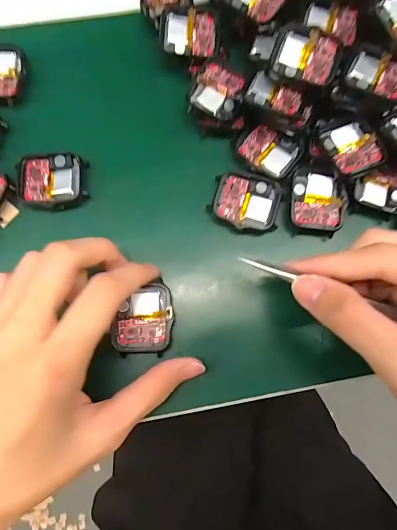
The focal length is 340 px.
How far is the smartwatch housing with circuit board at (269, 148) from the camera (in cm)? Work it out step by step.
Endpoints: (237, 140), (296, 162)
True size: about 4.4 cm
Apparent size = sqrt((296 - 237)^2 + (162 - 140)^2) = 63 px
Depth = focal length * true size / apparent size = 340 * 4.4 / 63 = 23.7 cm
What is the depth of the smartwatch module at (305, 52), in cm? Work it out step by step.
Endpoints: (272, 49), (340, 61)
True size: about 4.5 cm
Apparent size = sqrt((340 - 272)^2 + (61 - 49)^2) = 69 px
Depth = focal length * true size / apparent size = 340 * 4.5 / 69 = 22.2 cm
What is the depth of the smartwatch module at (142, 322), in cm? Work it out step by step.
Endpoints: (159, 277), (159, 357)
True size: about 5.0 cm
Apparent size = 357 - 277 = 80 px
Depth = focal length * true size / apparent size = 340 * 5.0 / 80 = 21.2 cm
